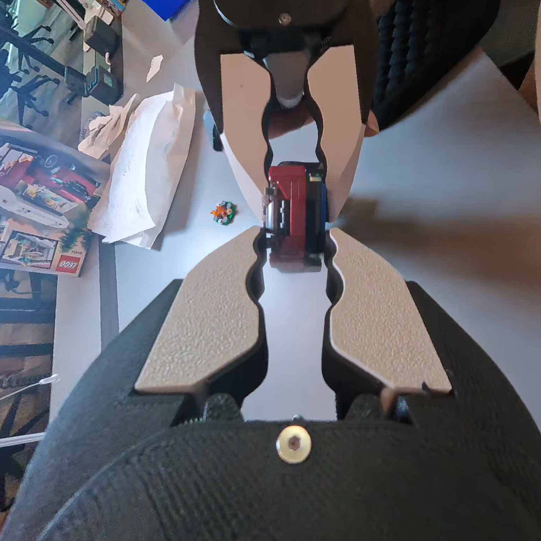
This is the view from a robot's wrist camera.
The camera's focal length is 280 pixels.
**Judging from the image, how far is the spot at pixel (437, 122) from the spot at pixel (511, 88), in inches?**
2.3

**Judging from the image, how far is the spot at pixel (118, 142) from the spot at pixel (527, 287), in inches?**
27.1

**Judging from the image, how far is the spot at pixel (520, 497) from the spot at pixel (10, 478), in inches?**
110.4

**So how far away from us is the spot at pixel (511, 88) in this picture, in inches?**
8.3

